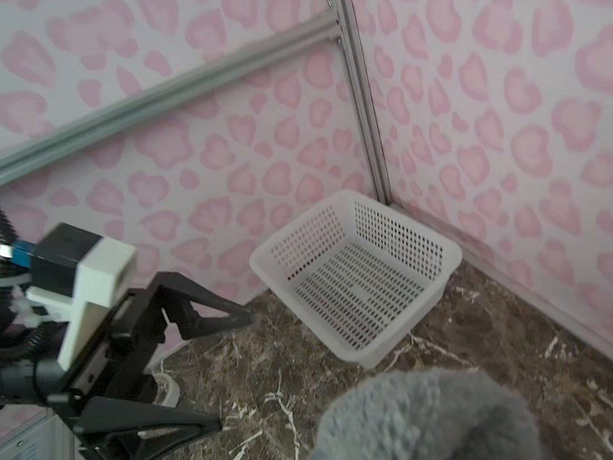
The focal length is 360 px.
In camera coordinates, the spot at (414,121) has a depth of 67 centimetres.
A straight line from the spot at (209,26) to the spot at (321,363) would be 55 centimetres long.
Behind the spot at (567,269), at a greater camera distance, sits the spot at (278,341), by 21 centimetres.
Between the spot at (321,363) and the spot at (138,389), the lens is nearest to the spot at (138,389).
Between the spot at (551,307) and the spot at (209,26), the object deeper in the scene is the spot at (209,26).
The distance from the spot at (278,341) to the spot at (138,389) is 40 centimetres.
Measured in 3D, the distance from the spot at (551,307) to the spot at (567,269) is 8 centimetres.
